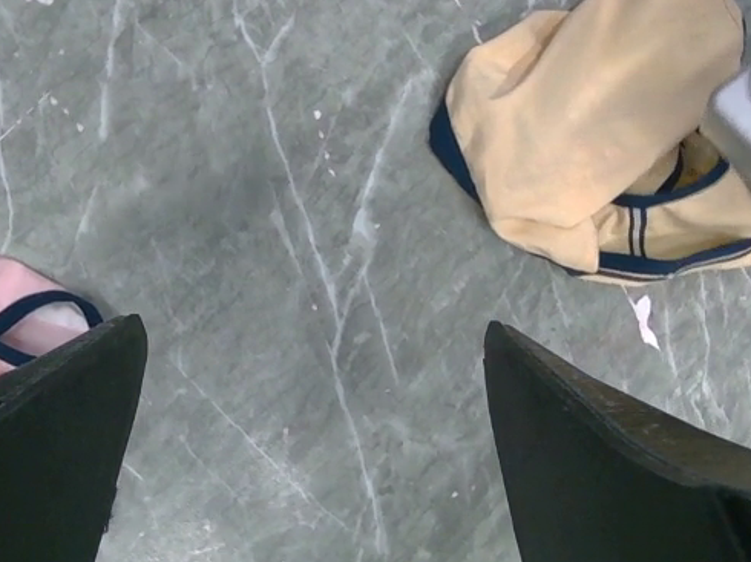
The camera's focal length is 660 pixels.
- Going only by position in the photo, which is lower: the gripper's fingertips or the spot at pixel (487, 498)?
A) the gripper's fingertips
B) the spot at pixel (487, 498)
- B) the spot at pixel (487, 498)
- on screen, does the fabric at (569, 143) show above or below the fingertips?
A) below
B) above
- B) above
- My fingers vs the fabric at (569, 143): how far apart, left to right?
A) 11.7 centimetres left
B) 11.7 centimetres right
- B) 11.7 centimetres right
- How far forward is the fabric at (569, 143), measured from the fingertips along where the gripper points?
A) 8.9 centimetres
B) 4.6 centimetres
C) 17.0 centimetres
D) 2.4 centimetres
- C) 17.0 centimetres
